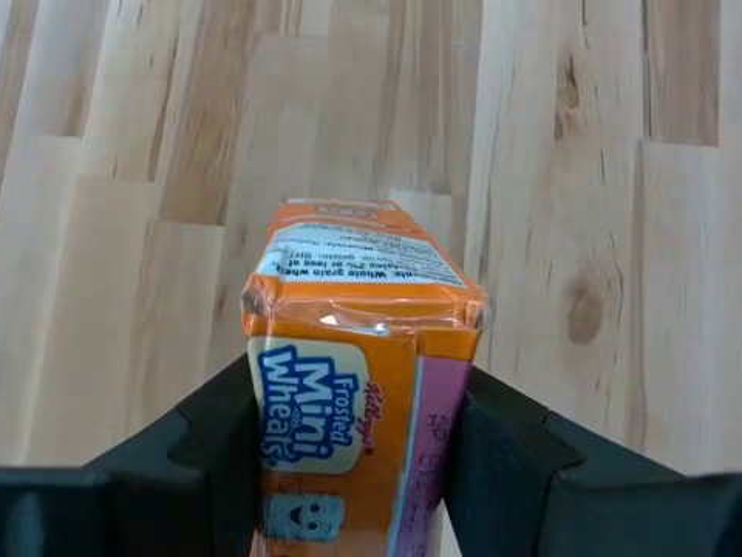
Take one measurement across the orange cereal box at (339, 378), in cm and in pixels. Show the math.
True size ≈ 3.4 cm
Opposite edges: (252, 378), (466, 378)
Apparent size = 466 − 252 = 214 px
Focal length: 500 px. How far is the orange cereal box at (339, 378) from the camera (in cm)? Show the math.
Depth = focal length × true size ÷ apparent size = 500 × 3.4 ÷ 214 = 7.9 cm
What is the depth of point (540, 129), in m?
0.28
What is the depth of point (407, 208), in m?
0.28
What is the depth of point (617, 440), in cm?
25.6
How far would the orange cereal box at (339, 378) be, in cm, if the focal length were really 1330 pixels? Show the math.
Depth = focal length × true size ÷ apparent size = 1330 × 3.4 ÷ 214 = 21.1 cm
